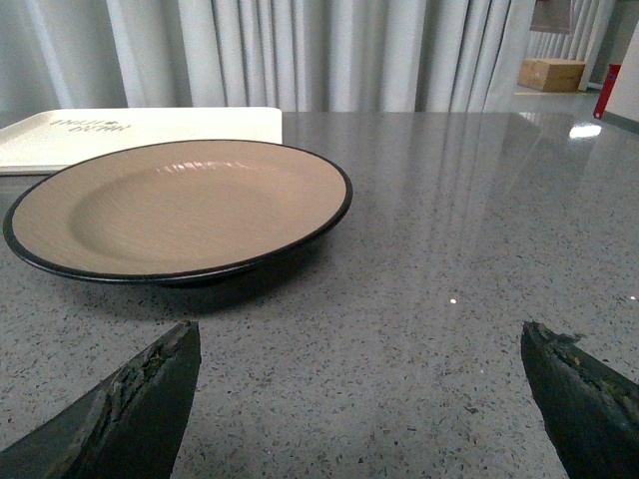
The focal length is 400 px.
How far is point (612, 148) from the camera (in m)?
0.537
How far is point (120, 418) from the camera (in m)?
0.067
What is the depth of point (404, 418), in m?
0.177
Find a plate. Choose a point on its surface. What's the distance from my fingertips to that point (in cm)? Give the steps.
Where the fingertips would meet: pixel (350, 333), depth: about 10.0 cm
Plate: pixel (179, 204), depth: about 32.0 cm
Forward = object depth - fingertip depth = 32.0 - 10.0 = 22.0 cm
Right of the fingertips: about -12.1 cm
Down from the fingertips: about -5.5 cm
Distance = sqrt(forward^2 + right^2 + down^2) = sqrt(22.0^2 + (-12.1)^2 + (-5.5)^2) = 25.7 cm
